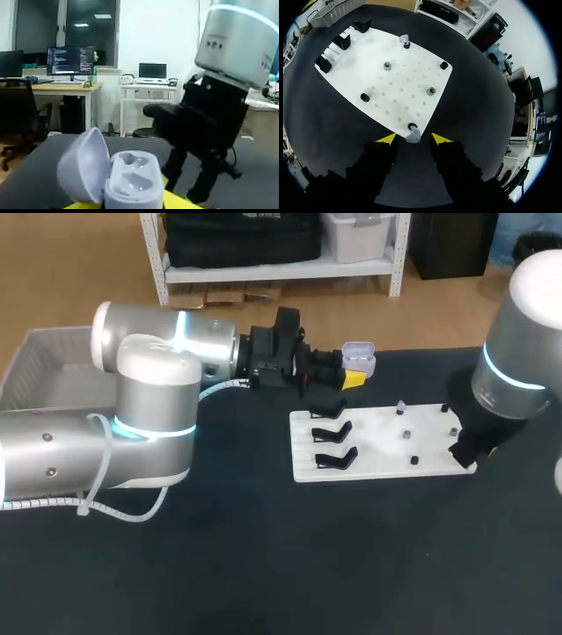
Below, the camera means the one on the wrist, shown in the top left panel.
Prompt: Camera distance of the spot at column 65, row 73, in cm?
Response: Its depth is about 246.7 cm.

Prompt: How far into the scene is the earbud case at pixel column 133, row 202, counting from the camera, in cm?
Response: It's roughly 8.0 cm from the lens.

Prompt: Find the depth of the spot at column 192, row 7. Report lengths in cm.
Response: About 266.9 cm from the camera.

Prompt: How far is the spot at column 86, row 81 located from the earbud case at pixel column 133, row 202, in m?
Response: The distance is about 2.547 m.

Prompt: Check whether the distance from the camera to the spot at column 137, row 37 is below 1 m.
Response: No

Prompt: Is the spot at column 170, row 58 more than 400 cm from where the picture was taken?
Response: No

